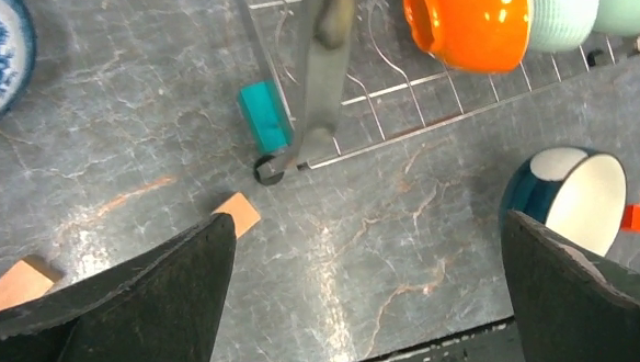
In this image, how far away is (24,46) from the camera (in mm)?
298

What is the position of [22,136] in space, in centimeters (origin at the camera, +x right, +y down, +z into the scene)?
(-19.5, -3.0, 33.3)

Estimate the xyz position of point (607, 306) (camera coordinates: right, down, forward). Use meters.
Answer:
(0.050, 0.022, 0.077)

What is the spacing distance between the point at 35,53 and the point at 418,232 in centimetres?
30.3

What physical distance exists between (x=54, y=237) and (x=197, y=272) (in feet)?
0.850

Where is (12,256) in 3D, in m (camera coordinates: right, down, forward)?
(-0.196, 0.048, 0.328)

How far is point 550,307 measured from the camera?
0.103m

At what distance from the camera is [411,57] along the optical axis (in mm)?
420

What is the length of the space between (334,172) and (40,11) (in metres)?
0.237

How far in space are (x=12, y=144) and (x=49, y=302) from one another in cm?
29.0

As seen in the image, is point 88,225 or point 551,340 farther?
point 88,225

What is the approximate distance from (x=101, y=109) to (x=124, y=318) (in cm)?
29.5

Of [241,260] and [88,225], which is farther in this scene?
[241,260]

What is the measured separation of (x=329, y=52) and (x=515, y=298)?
0.108 meters

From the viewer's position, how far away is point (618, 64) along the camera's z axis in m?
0.497

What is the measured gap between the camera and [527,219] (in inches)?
4.96

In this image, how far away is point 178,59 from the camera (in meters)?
0.363

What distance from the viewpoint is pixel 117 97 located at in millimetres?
351

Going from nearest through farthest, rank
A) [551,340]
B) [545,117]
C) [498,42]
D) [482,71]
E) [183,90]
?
[551,340]
[498,42]
[482,71]
[183,90]
[545,117]

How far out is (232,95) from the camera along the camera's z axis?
373 mm

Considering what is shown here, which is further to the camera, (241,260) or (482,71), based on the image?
(241,260)

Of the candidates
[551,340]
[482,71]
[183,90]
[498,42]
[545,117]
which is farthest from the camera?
[545,117]

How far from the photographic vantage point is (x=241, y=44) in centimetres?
37.8
